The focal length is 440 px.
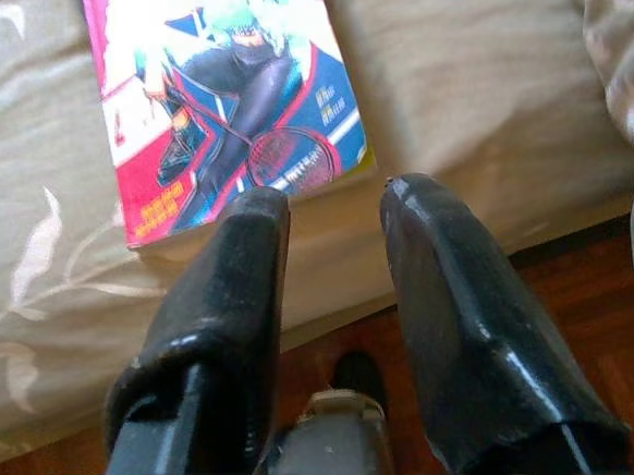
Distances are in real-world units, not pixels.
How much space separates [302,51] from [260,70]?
25 mm

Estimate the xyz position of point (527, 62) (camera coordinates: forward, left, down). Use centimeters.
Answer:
(22.4, -11.1, -9.2)

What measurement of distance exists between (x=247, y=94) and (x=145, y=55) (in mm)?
76

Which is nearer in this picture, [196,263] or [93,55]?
[196,263]

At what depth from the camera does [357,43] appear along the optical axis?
245mm

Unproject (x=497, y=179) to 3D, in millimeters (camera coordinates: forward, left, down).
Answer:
(246, -103, -33)

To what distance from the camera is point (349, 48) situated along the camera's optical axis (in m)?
0.25

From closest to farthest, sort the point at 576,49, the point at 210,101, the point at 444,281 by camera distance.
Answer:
the point at 444,281
the point at 576,49
the point at 210,101

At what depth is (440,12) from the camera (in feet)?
0.78

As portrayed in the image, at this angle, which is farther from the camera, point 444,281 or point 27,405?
point 27,405

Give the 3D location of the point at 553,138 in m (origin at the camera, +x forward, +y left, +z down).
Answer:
(0.227, -0.126, -0.052)

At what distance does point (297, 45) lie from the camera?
241 millimetres

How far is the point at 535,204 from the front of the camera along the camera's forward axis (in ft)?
0.82

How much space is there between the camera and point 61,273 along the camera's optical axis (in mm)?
256

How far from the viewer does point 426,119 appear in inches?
9.36

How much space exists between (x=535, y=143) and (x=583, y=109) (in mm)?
27

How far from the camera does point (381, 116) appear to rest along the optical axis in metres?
0.24

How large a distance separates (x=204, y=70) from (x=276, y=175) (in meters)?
0.08

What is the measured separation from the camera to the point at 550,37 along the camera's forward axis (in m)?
0.22

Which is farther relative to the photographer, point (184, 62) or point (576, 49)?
point (184, 62)

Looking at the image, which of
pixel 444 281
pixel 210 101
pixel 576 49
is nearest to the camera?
pixel 444 281

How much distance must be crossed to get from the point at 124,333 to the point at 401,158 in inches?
7.70

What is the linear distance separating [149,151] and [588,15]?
236 mm
